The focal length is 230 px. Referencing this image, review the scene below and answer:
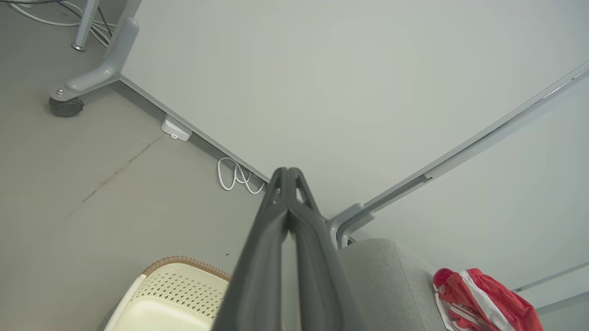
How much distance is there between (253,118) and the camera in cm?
71.4

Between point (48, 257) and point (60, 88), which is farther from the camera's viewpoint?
point (60, 88)

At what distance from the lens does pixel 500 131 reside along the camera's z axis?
70.2 centimetres

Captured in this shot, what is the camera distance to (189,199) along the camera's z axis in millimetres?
648

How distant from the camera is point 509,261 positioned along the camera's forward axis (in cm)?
107.0

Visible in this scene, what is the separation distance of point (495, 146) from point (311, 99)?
0.635 meters

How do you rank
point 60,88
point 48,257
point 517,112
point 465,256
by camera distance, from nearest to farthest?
point 48,257
point 60,88
point 517,112
point 465,256

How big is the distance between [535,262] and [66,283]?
178.5 cm

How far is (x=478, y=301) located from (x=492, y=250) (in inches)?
31.70

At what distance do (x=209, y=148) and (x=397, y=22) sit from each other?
0.711 meters

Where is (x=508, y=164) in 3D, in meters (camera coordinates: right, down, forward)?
(0.745, 0.019, 0.760)

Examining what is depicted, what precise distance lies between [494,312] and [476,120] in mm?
527

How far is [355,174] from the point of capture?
0.826 metres

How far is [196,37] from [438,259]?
4.464 feet

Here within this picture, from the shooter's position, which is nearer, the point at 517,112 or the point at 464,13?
the point at 464,13

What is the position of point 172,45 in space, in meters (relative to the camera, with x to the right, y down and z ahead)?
(-0.332, -0.309, 0.600)

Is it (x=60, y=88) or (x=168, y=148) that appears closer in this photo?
(x=60, y=88)

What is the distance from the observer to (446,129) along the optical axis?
2.319 feet

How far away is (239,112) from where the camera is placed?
2.310 ft

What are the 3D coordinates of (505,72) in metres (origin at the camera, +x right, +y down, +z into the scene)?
(0.586, -0.242, 0.600)

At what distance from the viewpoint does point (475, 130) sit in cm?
70.4

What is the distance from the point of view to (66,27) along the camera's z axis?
70.1 cm

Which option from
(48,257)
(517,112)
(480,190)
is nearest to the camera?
(48,257)
